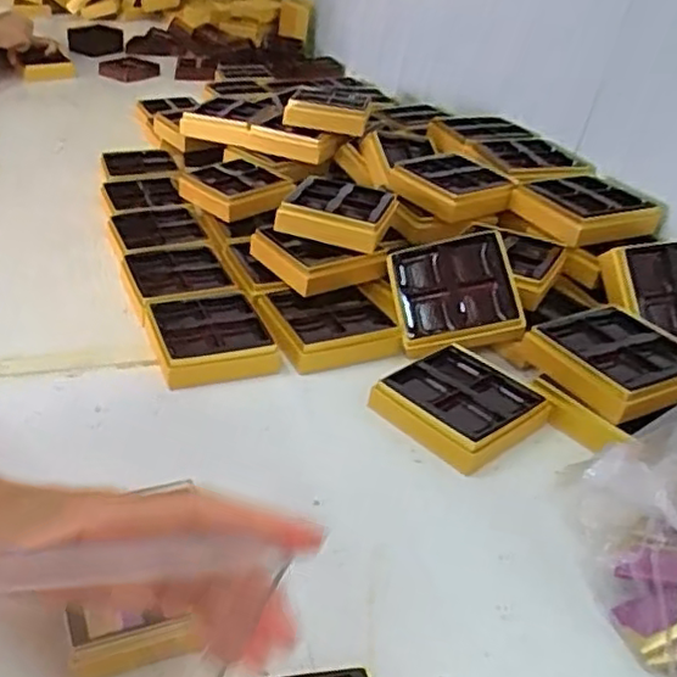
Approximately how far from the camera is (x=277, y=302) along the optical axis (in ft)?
2.151

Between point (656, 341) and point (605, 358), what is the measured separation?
0.190ft

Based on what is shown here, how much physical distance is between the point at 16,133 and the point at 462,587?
102.2cm

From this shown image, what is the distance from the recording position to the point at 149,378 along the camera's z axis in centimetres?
56.4

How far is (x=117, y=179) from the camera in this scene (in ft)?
2.835

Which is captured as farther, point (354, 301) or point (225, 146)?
point (225, 146)

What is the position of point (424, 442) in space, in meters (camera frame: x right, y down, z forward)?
(0.061, 0.080, 0.541)

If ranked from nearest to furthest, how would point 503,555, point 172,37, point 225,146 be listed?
point 503,555 < point 225,146 < point 172,37

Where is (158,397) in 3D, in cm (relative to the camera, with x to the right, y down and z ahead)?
(-15.0, 4.9, 54.8)

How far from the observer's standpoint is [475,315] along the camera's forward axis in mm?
658

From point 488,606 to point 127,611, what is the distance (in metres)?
0.218

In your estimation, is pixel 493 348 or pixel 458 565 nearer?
pixel 458 565

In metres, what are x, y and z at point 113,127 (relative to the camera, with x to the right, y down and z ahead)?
(-0.374, -0.349, 1.103)

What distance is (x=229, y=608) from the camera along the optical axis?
243 mm

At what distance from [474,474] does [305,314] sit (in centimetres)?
21.2

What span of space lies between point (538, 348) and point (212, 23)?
1446 millimetres

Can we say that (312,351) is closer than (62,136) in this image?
Yes

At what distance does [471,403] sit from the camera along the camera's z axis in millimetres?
564

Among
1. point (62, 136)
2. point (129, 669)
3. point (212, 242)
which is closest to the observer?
point (129, 669)

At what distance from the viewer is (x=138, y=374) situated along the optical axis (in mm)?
565

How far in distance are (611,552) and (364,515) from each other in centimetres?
14.7

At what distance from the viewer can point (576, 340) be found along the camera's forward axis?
2.003 feet

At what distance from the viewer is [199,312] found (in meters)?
0.621
